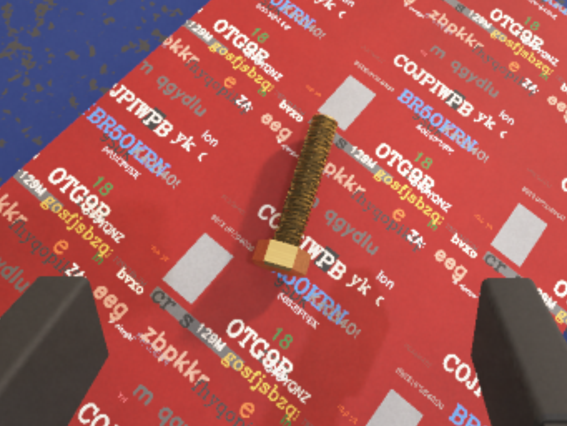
**Do you know how far the fingertips are from the bolt?**
5.0 centimeters from the fingertips.

**How much further along its pointing direction must the tool tip go to reach the level of the book?**
5.3 centimeters in the pointing direction.

**Please report the left/right offset of the book from the gripper.**
That's 2.2 centimeters to the right.

**Find the left/right offset of the spot at <29, 185> relative to the tips of the gripper.**
Around 7.6 centimeters to the left.

**I need the approach-axis distance from the fingertips to the spot at <521, 190>.**
The spot at <521, 190> is 6.6 centimeters ahead.

